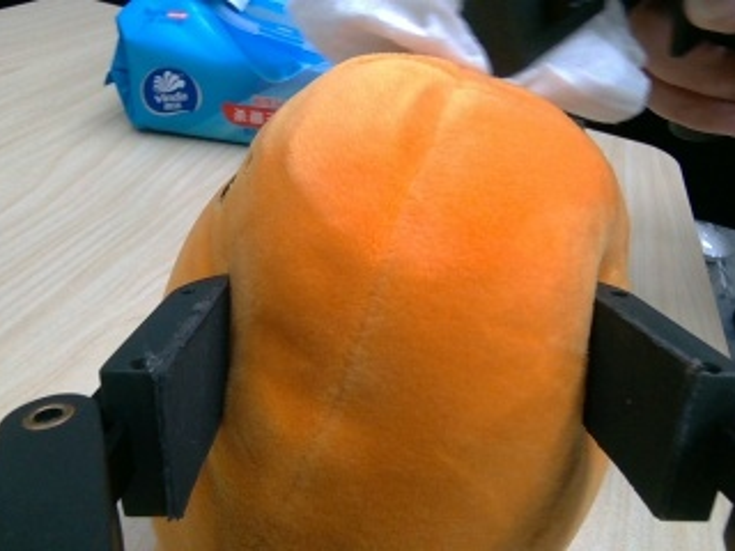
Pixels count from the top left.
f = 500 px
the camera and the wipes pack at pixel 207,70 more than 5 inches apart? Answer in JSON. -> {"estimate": true}
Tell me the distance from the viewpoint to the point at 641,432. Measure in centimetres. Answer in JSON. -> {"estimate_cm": 6.9}
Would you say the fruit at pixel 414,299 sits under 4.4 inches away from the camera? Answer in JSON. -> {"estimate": true}
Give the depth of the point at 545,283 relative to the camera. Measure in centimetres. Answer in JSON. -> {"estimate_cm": 7.1}
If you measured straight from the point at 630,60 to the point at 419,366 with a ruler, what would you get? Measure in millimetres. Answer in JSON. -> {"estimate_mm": 109}
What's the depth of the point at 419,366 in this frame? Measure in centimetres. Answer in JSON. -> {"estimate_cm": 6.8}
